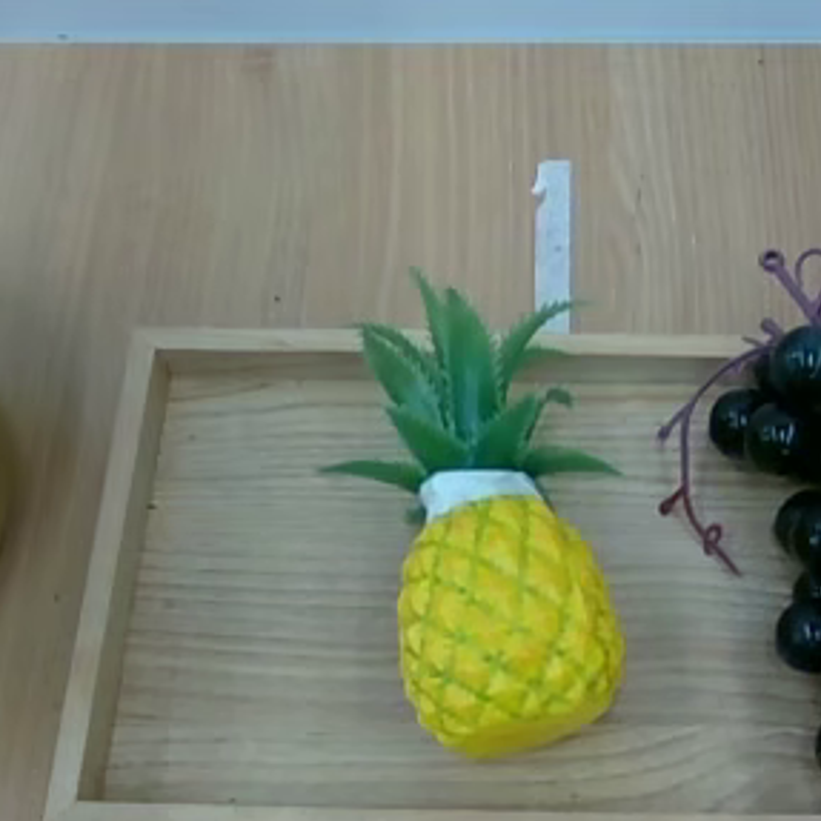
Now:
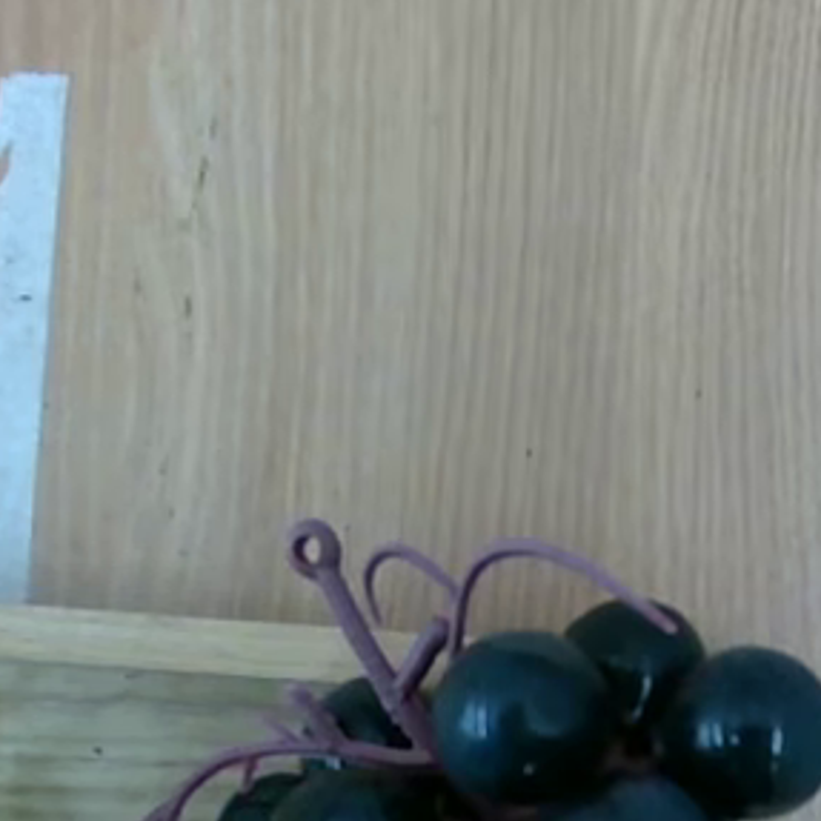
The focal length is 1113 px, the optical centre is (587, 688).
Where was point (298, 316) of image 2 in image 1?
[693, 249]
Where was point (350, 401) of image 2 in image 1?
[723, 283]
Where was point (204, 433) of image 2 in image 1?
[652, 299]
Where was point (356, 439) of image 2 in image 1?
[727, 298]
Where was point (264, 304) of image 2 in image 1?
[676, 246]
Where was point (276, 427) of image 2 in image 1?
[687, 295]
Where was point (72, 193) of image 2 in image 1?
[577, 206]
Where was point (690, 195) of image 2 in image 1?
out of view
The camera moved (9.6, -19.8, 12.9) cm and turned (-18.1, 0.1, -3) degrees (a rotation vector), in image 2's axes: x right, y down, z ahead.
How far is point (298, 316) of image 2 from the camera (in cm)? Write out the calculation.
Same point in image 1: (693, 249)
Lens distortion: small
Without the rotation = (693, 249) rotated by (18.1, -0.1, 3) degrees = (751, -225)
Disparity in y = -225 - 316 = -541 px
Pixels from centre = -225 - 688 = -913 px
Depth = (focal length * move down - pixels from centre * move ahead) / disparity = (1113 * (-19.8) - (-913) * 12.9) / (-541) = (-22037.4 - (-11777.7)) / (-541) = -10259.7 / (-541) = 19.0 cm
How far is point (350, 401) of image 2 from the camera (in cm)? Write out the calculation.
Same point in image 1: (723, 283)
Lens distortion: small
Without the rotation = (723, 283) rotated by (18.1, -0.1, 3) degrees = (783, -174)
Disparity in y = -174 - 401 = -575 px
Pixels from centre = -174 - 688 = -862 px
Depth = (focal length * move down - pixels from centre * move ahead) / disparity = (1113 * (-19.8) - (-862) * 12.9) / (-575) = (-22037.4 - (-11119.8)) / (-575) = -10917.6 / (-575) = 19.0 cm
